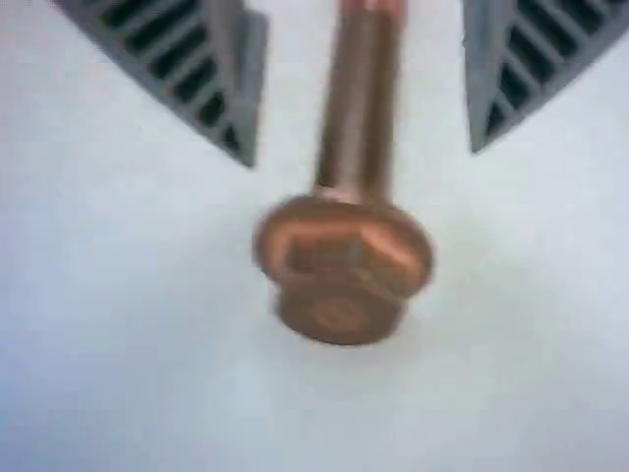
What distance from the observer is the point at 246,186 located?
0.15m

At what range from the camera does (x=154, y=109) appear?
0.461 ft

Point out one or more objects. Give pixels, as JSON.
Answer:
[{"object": "bolt", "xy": [344, 260]}]

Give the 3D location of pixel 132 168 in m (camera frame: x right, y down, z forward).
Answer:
(-0.061, -0.022, 0.150)

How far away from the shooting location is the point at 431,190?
145 mm

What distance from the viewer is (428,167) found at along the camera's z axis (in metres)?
0.14

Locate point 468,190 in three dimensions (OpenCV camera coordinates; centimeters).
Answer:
(5.0, -1.5, 14.4)

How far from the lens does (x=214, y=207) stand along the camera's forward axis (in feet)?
0.51

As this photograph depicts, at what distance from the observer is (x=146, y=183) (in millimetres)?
153

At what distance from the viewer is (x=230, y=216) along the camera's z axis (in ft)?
0.51

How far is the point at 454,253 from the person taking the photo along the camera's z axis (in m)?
0.16
